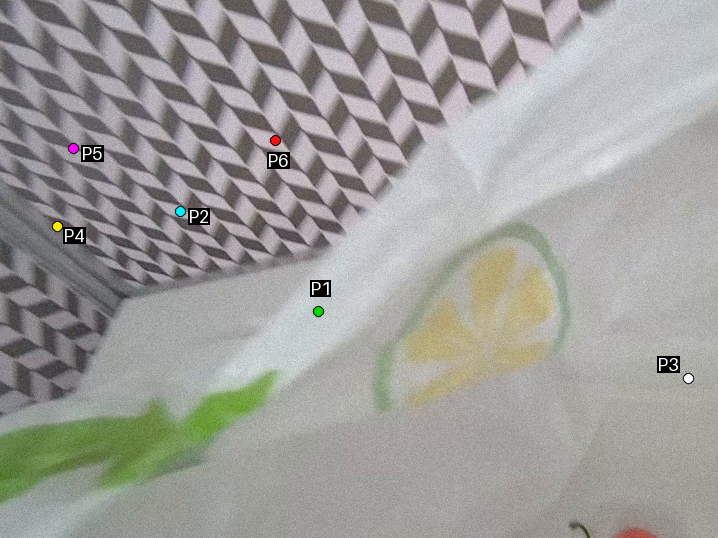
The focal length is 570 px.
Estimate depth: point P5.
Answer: 0.590m
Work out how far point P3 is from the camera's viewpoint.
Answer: 0.304m
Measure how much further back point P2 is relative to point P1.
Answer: 0.515m
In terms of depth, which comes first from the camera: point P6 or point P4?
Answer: Point P6
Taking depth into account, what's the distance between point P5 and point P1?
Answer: 0.554m
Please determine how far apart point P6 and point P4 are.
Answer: 0.308m
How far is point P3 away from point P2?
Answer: 0.499m
